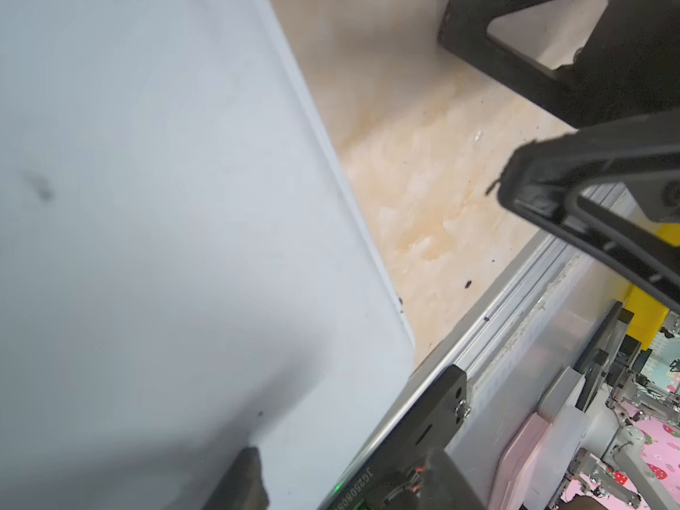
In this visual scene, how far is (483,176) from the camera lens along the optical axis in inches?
7.48

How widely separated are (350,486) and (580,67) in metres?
0.208

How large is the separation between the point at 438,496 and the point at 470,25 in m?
0.121

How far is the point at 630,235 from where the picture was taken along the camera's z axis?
8.7 cm

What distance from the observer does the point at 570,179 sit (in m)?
0.086

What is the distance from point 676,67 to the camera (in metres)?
0.125

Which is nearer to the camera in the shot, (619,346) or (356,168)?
(356,168)

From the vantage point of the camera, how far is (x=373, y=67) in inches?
4.43

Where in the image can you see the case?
(31, 170)

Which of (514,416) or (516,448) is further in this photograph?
(516,448)

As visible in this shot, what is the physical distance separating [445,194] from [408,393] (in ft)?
0.369

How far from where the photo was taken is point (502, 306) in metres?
0.278

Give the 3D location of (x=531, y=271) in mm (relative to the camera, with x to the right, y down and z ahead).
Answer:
(139, 10, 290)

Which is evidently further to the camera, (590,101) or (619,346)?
(619,346)

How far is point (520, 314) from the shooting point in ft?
1.015

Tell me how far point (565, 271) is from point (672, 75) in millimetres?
249

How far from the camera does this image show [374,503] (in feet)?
0.728

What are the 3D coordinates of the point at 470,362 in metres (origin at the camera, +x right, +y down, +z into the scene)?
(0.089, 0.068, 0.273)
